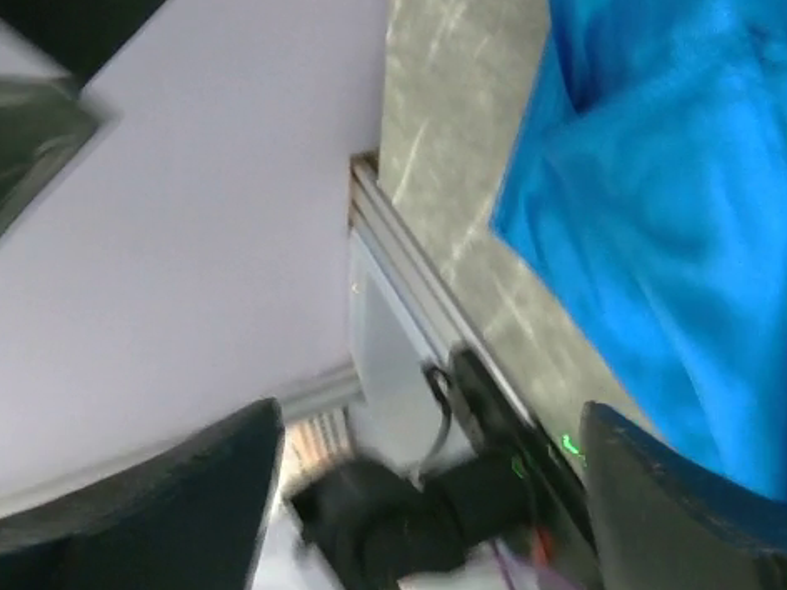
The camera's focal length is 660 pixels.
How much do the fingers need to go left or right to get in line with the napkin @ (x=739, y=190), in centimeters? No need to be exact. 10 cm right, roughly.
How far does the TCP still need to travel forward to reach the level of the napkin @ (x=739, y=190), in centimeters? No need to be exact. 10 cm from the fingertips.
